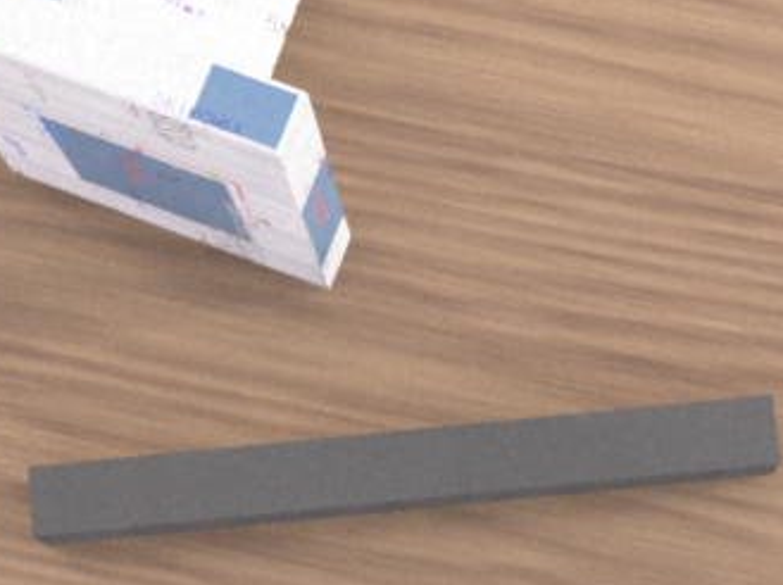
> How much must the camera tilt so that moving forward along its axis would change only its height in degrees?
13°
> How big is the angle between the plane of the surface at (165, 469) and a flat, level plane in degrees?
0°
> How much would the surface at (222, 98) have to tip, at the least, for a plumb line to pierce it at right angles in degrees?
0°
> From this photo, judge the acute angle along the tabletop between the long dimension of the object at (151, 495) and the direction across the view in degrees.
5°
